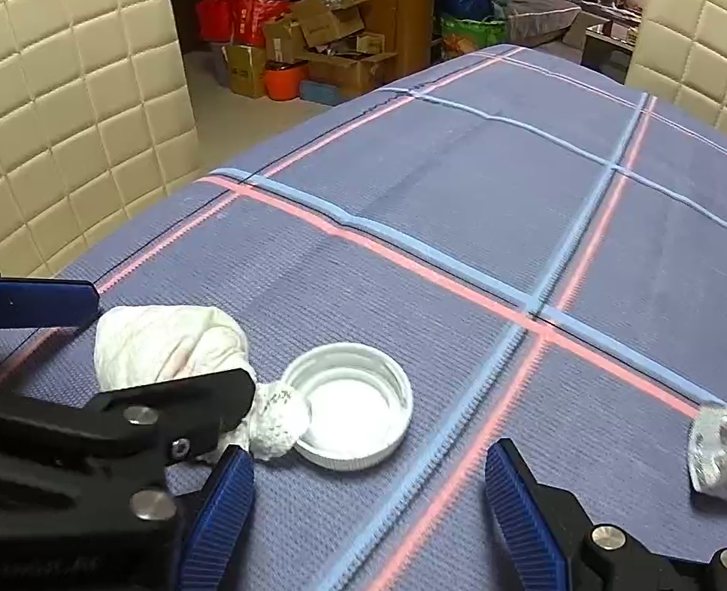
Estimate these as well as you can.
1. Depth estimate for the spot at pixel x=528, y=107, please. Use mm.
Somewhere near 323 mm.
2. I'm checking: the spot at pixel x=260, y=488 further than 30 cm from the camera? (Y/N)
N
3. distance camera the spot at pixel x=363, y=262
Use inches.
It's roughly 7.6 in from the lens.
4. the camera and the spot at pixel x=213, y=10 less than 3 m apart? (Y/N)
Y
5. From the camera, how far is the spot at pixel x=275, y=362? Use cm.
About 15.6 cm from the camera.
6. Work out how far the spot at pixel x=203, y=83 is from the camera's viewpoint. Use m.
Its depth is about 2.526 m.
